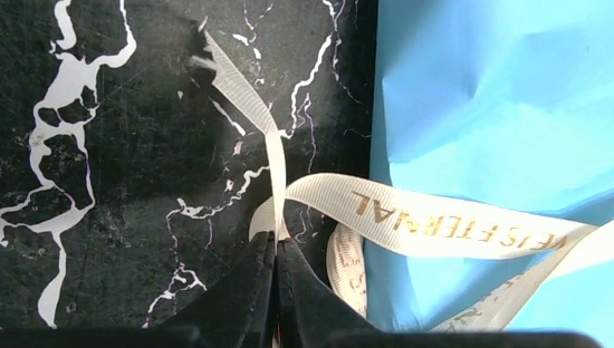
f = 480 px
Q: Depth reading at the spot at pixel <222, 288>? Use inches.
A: 3.8
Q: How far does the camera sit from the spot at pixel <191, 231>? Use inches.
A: 6.8
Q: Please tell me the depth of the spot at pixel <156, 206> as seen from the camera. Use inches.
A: 6.3
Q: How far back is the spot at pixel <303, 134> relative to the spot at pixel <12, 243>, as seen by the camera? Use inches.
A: 1.2
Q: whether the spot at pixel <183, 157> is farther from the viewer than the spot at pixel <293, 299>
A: Yes
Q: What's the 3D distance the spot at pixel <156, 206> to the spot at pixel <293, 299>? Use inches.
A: 3.3
